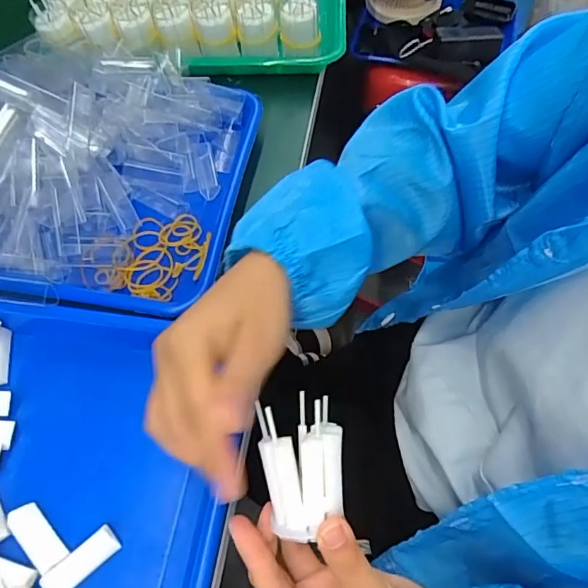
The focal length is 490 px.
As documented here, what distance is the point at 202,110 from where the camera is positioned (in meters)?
0.46

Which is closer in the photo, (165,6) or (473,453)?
(473,453)

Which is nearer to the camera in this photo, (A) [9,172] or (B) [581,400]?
(B) [581,400]

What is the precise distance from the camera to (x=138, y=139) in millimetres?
439

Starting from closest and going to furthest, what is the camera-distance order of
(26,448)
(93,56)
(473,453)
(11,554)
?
(11,554) < (26,448) < (473,453) < (93,56)

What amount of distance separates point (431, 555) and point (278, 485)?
0.761 ft

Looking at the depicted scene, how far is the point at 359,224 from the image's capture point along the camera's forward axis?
30.9cm

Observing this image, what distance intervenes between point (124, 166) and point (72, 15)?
198mm

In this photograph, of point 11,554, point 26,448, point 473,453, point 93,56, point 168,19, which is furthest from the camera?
point 168,19

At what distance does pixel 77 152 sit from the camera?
0.42 meters

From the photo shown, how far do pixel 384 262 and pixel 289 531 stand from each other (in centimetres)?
21.6

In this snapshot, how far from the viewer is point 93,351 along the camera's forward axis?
383mm

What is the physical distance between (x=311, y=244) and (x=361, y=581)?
0.19 m

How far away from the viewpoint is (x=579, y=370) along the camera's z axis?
26.7cm

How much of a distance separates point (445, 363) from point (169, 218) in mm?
281

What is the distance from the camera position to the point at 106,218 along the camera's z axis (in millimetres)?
430

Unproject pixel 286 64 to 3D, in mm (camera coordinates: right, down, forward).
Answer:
(-9, -236, 518)

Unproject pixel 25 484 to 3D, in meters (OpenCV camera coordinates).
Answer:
(-0.190, 0.134, 0.337)

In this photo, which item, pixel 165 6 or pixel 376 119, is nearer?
pixel 376 119

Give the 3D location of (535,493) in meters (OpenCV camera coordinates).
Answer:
(0.137, 0.114, 0.276)

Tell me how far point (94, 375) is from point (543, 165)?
0.35m

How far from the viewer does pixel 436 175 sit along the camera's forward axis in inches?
13.92

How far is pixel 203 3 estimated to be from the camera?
1.633ft
